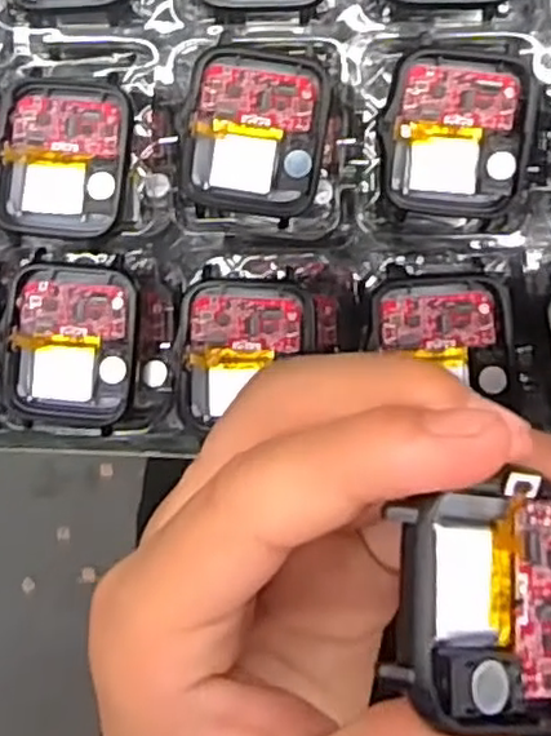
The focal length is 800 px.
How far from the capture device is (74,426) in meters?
0.231

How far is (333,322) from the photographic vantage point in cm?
23.6

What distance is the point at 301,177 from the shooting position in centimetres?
20.8

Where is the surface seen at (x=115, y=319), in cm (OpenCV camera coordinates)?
(-4.5, -1.4, 22.2)

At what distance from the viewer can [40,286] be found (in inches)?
8.69

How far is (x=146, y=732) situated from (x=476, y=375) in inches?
4.64

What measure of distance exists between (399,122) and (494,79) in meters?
0.027

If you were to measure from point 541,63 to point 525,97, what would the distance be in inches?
0.42

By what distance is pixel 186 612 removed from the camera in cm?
15.5

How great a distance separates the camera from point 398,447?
0.134 m

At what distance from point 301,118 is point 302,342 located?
62mm

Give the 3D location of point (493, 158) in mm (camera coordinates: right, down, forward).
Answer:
(57, -56, 207)

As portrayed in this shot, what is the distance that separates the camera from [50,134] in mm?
207

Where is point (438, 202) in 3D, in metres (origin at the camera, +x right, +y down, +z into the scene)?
(0.044, -0.045, 0.213)

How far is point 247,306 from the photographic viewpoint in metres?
0.222

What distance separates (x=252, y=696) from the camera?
170 millimetres
